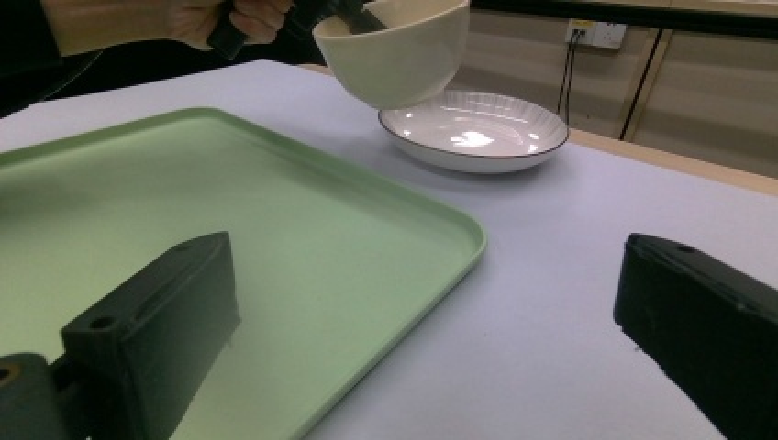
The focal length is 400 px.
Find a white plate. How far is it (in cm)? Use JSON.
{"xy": [474, 132], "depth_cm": 42.4}
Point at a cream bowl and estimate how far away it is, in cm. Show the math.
Position in the image: (393, 65)
Endpoints: (322, 54), (461, 54)
Span in the image = 461 - 322 = 139 px
Actual span ≈ 10.2 cm
Depth = focal length × actual span / span in the image = 400 × 10.2 / 139 = 29.4 cm
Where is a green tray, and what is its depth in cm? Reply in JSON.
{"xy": [355, 252], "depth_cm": 25.8}
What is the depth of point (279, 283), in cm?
23.4
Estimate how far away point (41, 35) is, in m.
0.263
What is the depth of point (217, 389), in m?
0.179
